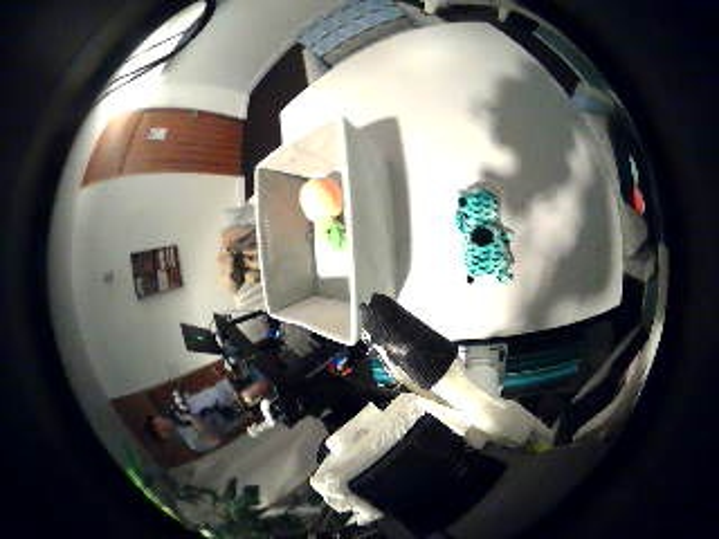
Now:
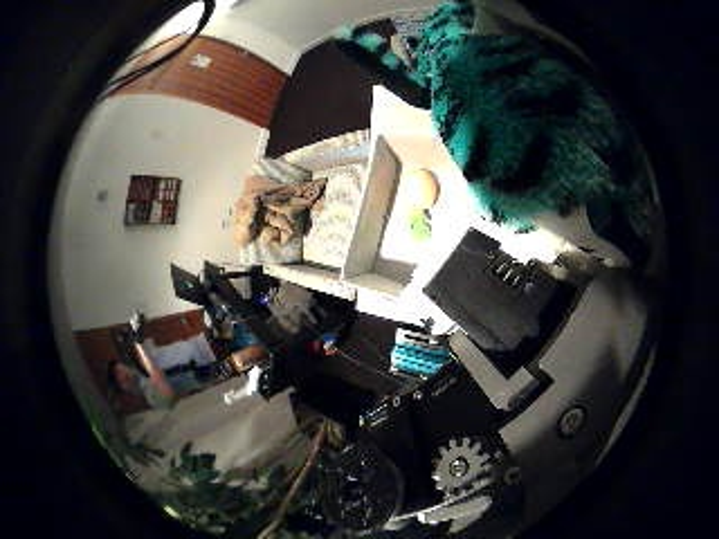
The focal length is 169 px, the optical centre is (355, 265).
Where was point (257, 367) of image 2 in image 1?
[266, 399]
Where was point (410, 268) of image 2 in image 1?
[343, 282]
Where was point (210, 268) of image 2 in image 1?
[218, 318]
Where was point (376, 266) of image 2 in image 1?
[316, 287]
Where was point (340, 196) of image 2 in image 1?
hidden
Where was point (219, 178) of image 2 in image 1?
[210, 235]
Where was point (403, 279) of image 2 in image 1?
[342, 294]
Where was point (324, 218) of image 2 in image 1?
hidden
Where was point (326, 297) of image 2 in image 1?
hidden
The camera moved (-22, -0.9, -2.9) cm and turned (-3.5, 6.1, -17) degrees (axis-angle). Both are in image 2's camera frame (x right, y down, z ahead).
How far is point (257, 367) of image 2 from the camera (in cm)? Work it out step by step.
Match in image 1: (266, 399)
Lens distortion: too large to triangulate
Depth by eye ~ 60.2 cm
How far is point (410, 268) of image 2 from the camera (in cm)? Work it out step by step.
Match in image 1: (343, 282)
Lens distortion: small
Corrected for the turn = (343, 282) rotated by (3.5, -6.1, 17) degrees = (322, 265)
Disparity in x = 322 - 410 = -88 px
Pixels from centre = 322 - 355 = -33 px
Depth = (focal length * move right - pixels from centre * move ahead) / disparity = (169 * (-22) - (-33) * (-2.9)) / (-88) = (-3718 - 95.7) / (-88) = -3813.7 / (-88) = 43.3 cm
